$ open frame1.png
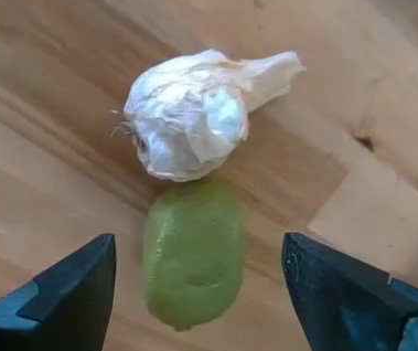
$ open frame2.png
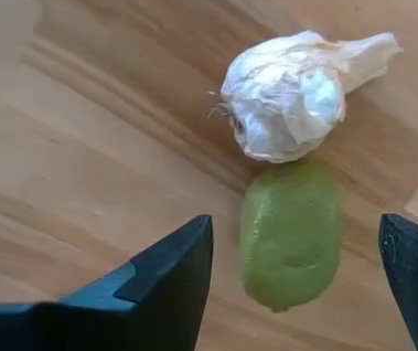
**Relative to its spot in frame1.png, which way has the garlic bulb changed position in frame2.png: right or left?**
right

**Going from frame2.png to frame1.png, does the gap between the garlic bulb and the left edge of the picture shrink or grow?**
shrink

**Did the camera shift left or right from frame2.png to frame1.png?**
right

